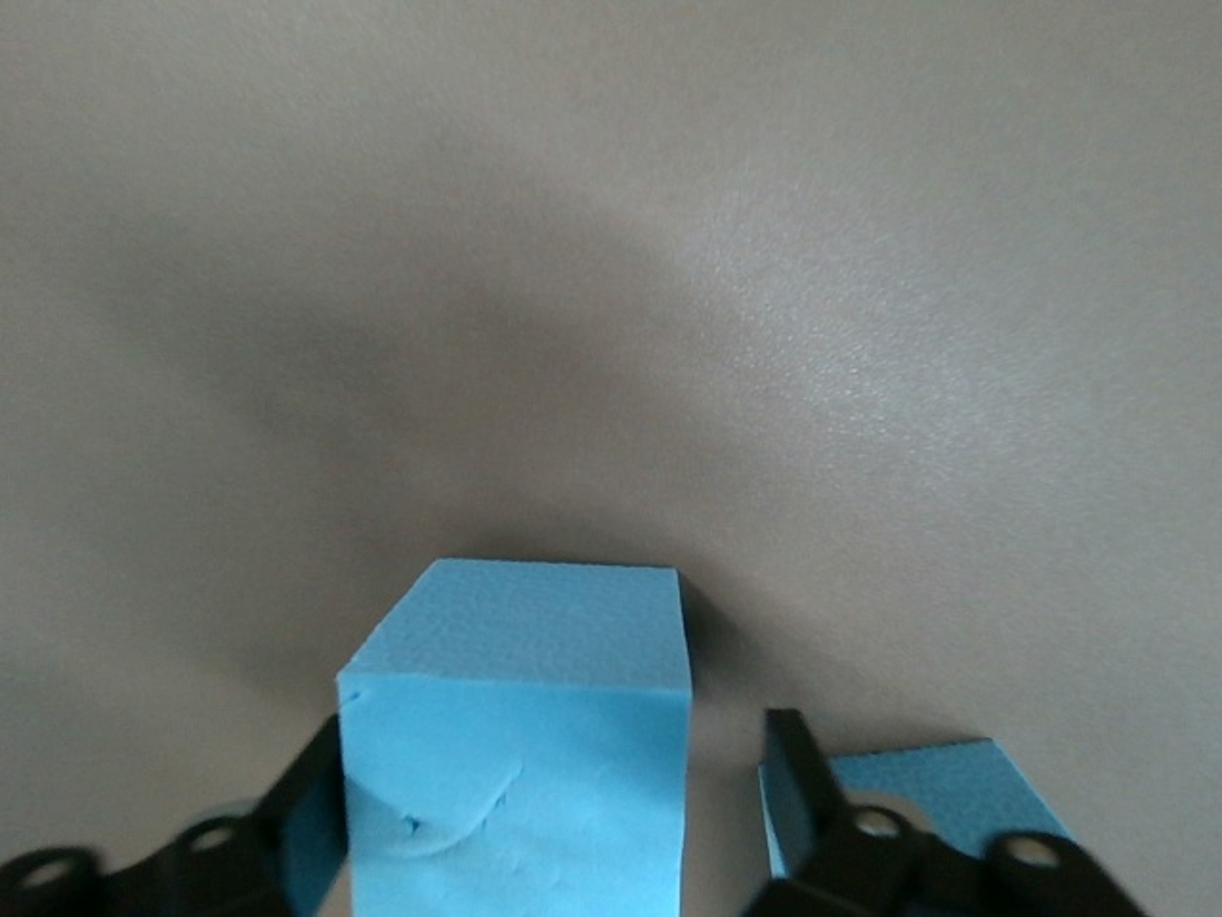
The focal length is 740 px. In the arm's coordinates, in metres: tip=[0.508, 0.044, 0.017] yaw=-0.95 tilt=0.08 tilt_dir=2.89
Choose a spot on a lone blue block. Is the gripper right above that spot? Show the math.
Lone blue block: pixel (516, 744)
Where the gripper would land: (567, 730)
Error right in the picture ≈ -0.002 m
Error up in the picture ≈ 0.021 m
Picture right, in the arm's axes = (cos(yaw), sin(yaw)) = (cos(-0.95), sin(-0.95)) = (0.582, -0.813)
Picture up, in the arm's axes = (-sin(yaw), cos(yaw)) = (0.813, 0.582)
Move = error right · picture right + error up · picture up = -0.002 · (0.582, -0.813) + 0.021 · (0.813, 0.582) = (0.016, 0.014) m
Target = tip + move = (0.508, 0.044) + (0.016, 0.014) = (0.524, 0.058) m
Distance to move = √(0.016² + 0.014²) = 0.021 m
Lined up (within 0.02 m)? 0.021 ≥ 0.02, so no
